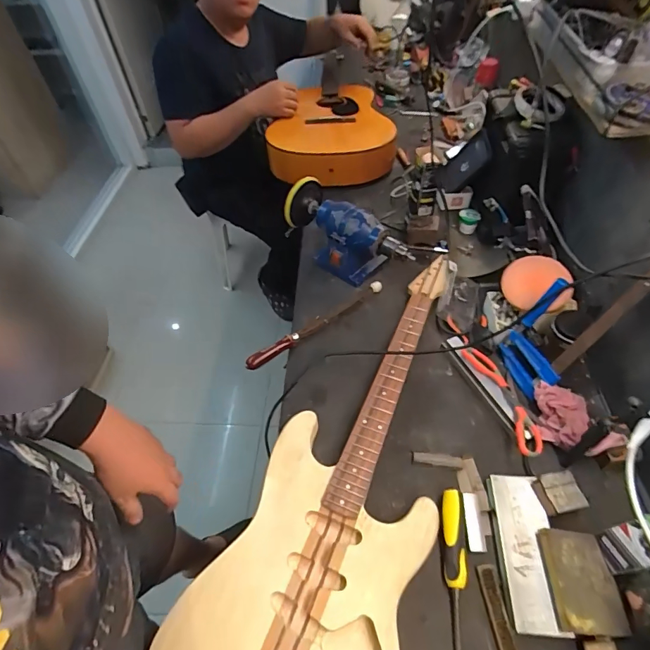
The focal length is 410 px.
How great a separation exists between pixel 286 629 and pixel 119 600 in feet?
0.777

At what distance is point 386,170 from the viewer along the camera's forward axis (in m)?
1.236

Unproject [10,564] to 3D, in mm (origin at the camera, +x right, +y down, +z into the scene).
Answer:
(-197, 150, 259)

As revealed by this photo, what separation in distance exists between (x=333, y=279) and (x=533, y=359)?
0.446 m

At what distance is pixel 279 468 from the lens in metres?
0.649

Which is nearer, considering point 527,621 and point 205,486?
point 527,621

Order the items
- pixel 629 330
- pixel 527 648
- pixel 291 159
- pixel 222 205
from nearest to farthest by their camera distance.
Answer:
1. pixel 527 648
2. pixel 629 330
3. pixel 291 159
4. pixel 222 205

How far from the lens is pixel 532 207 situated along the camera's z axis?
2.861 ft

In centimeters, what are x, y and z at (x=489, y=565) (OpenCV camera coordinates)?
(23.2, 33.8, 57.2)

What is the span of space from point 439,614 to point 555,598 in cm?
14.9

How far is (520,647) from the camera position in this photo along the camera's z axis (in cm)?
50.9

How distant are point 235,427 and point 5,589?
1369 millimetres

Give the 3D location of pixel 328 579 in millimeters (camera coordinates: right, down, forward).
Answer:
(5, 350, 560)

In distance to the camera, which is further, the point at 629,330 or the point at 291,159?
the point at 291,159

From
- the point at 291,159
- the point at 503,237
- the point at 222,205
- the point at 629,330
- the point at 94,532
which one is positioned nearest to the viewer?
the point at 94,532

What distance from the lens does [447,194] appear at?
111.6 centimetres

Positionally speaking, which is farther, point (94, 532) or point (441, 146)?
point (441, 146)

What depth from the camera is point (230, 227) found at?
206.5 centimetres

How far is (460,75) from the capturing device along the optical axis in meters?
1.466

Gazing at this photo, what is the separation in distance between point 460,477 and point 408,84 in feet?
5.334

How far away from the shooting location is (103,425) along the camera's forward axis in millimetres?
496

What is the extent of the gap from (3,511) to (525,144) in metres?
0.977

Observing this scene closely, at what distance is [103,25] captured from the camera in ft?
6.111
